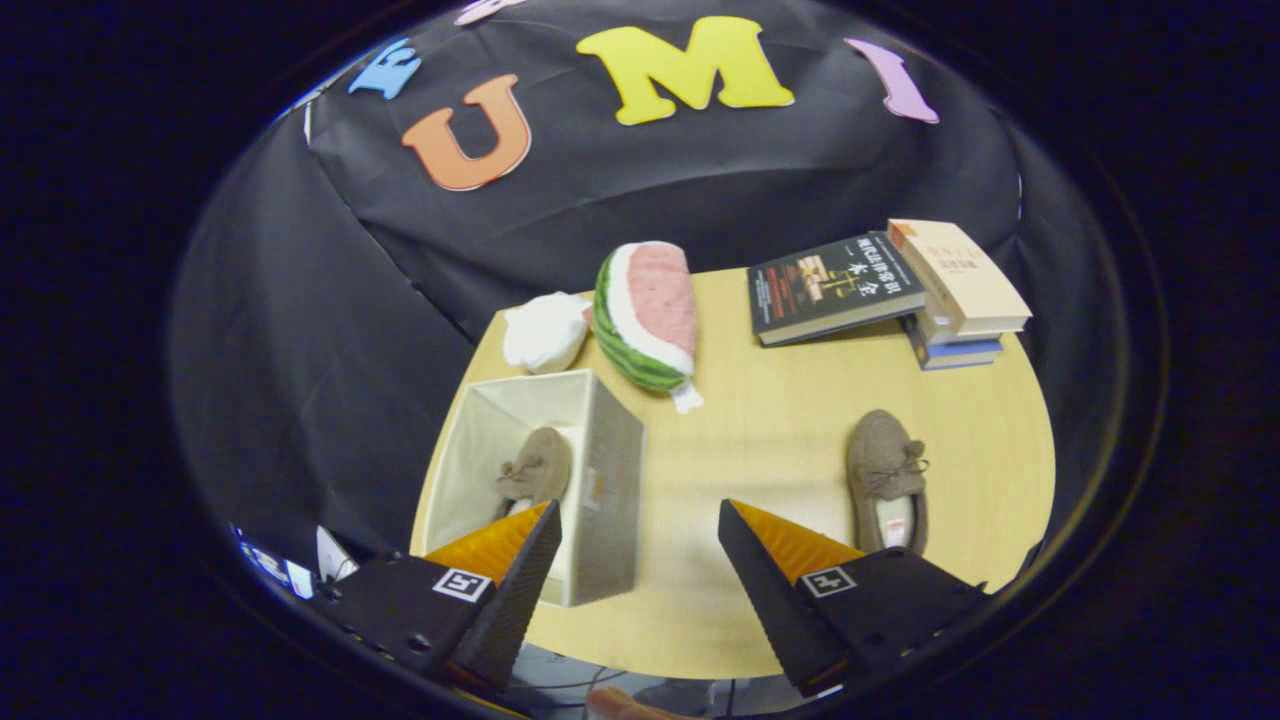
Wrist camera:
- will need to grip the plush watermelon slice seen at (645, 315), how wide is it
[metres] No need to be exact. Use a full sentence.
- Side to side, the width of the plush watermelon slice seen at (645, 315) is about 0.15 m.
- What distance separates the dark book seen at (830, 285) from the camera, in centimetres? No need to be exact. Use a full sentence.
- Looking through the camera, the dark book seen at (830, 285) is about 41 cm away.
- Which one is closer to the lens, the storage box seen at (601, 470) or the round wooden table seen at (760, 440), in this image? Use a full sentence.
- Between the round wooden table seen at (760, 440) and the storage box seen at (601, 470), the nearer to the camera turns out to be the storage box.
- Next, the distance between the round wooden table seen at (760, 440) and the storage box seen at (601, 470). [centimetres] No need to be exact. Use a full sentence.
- Measured in 3D, the distance from the round wooden table seen at (760, 440) to the storage box seen at (601, 470) is 21 cm.
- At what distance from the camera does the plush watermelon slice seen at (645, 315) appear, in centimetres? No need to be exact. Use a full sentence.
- The plush watermelon slice seen at (645, 315) appears at a camera distance of 42 cm.
